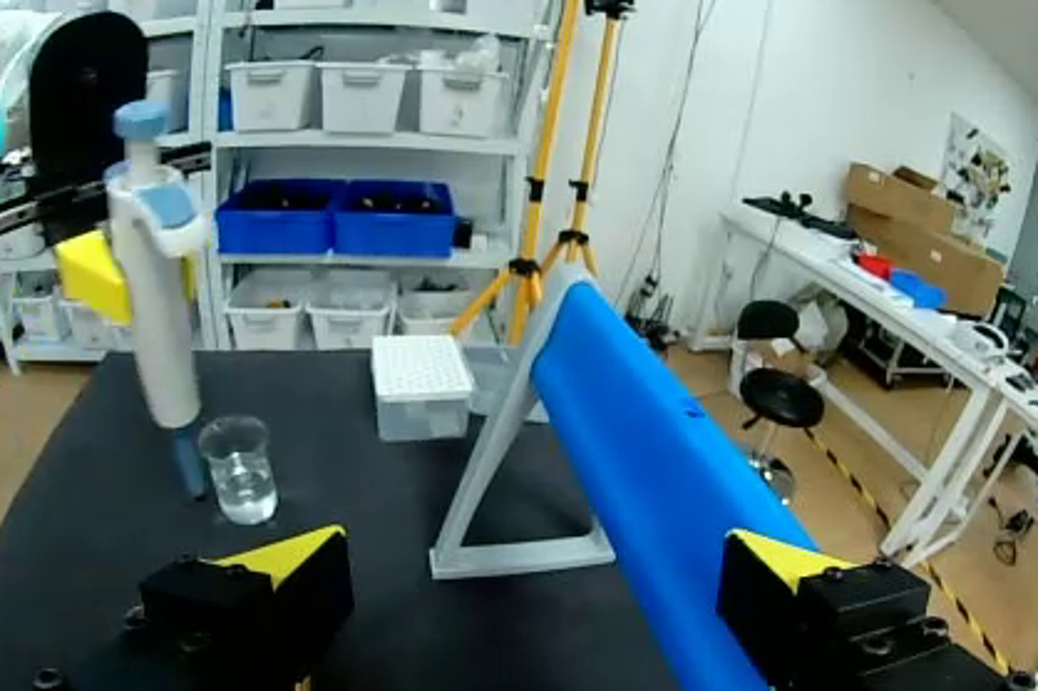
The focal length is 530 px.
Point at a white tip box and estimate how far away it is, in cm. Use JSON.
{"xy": [423, 381], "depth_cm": 55.5}
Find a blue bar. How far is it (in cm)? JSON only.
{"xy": [654, 493], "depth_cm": 19.1}
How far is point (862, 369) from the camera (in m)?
2.852
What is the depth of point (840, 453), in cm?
200.5
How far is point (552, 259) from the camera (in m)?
2.164
